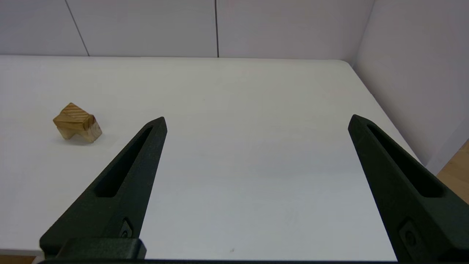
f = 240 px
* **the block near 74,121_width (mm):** 77
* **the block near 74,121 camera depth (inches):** 15
